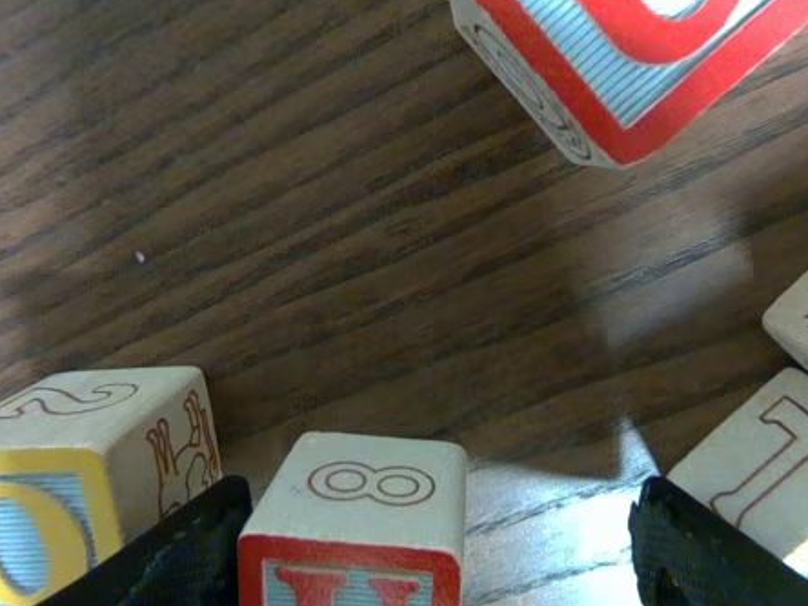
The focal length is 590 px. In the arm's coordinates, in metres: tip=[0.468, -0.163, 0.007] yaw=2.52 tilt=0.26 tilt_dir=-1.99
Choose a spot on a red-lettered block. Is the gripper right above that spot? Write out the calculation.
Red-lettered block: pixel (346, 528)
Going straight down, the gripper lands at: (432, 512)
Gap right in the image ≈ -0.010 m
Gap up in the image ≈ 0.006 m, ignoring height (the point only appears below the landing spot because of the viewpoint)
Image right, in the arm's axes = (cos(yaw), sin(yaw)) = (cos(2.52), sin(2.52)) = (-0.813, 0.582)
Image up, in the arm's axes = (-sin(yaw), cos(yaw)) = (-0.582, -0.813)
Move = gap right × image right + gap up × image up = -0.010 × (-0.813, 0.582) + 0.006 × (-0.582, -0.813) = (0.005, -0.011) m
Target = tip + move = (0.468, -0.163) + (0.005, -0.011) = (0.473, -0.174) m
Length of the move = √(0.005² + (-0.011)²) = 0.012 m
Lined up (within 0.02 m)? 0.012 < 0.02, so yes
